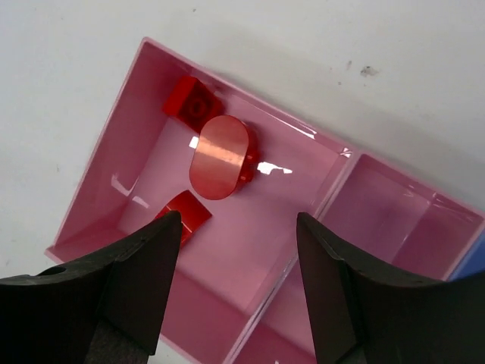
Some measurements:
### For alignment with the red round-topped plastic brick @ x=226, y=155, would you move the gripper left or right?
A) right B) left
B

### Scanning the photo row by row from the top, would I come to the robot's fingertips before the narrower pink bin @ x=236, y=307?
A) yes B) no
A

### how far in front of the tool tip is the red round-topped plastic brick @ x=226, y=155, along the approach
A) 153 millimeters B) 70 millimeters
B

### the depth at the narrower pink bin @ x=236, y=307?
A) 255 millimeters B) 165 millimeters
A

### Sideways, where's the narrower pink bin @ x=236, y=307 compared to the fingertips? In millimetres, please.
Left by 5 millimeters.

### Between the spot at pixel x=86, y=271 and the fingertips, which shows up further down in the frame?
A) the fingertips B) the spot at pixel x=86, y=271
B

